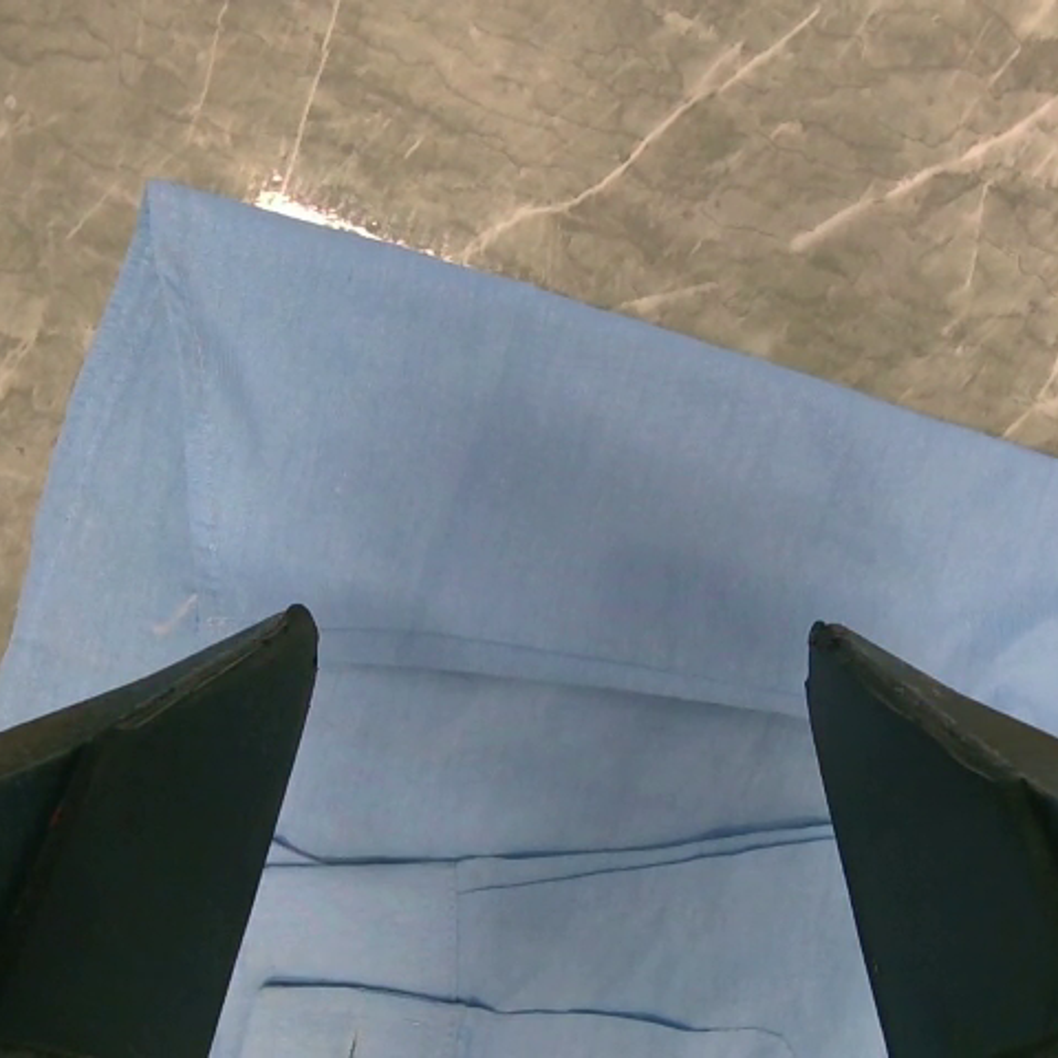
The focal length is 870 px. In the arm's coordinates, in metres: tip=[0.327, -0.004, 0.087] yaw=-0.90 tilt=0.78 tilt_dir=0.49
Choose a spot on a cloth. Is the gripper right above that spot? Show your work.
Cloth: pixel (563, 527)
Spot straight below the gripper: (521, 571)
Gap right in the image ~ 0.010 m
Gap up in the image ~ 0.011 m
Image right, in the arm's axes = (cos(yaw), sin(yaw)) = (cos(-0.90), sin(-0.90)) = (0.622, -0.783)
Image up, in the arm's axes = (-sin(yaw), cos(yaw)) = (0.783, 0.622)
Move = gap right * image right + gap up * image up = 0.010 * (0.622, -0.783) + 0.011 * (0.783, 0.622) = (0.015, -0.001) m
Goal = tip + move = (0.327, -0.004) + (0.015, -0.001) = (0.342, -0.005) m
Distance to move = sqrt(0.015**2 + (-0.001)**2) = 0.015 m
Lined up (within 0.02 m)? 0.015 < 0.02, so yes
